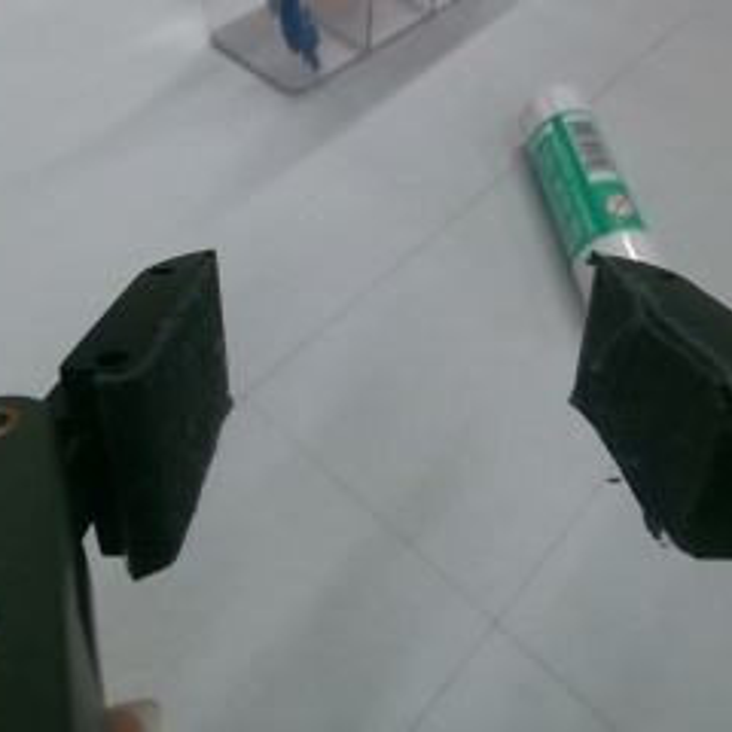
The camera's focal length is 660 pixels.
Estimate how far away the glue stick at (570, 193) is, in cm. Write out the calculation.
Actual span ≈ 2.7 cm
Endpoints: (543, 206), (621, 171)
Apparent span = √((621 - 543)² + (206 - 171)²) = 85 px
Distance = focal length × actual span / apparent span = 660 × 2.7 / 85 = 21.0 cm
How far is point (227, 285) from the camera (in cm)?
21.6
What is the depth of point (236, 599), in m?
0.165
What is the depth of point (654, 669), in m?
0.158
